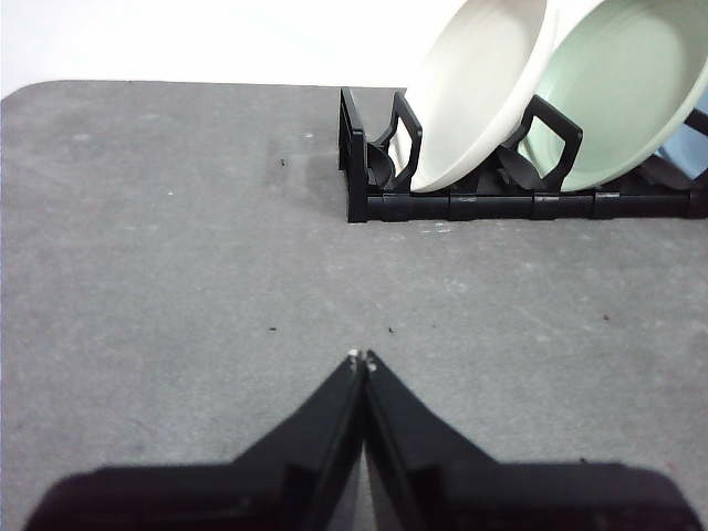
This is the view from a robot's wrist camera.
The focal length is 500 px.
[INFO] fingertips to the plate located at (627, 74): right 24cm; up 7cm; forward 36cm
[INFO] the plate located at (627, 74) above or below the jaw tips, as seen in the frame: above
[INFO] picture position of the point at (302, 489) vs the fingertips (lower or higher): lower
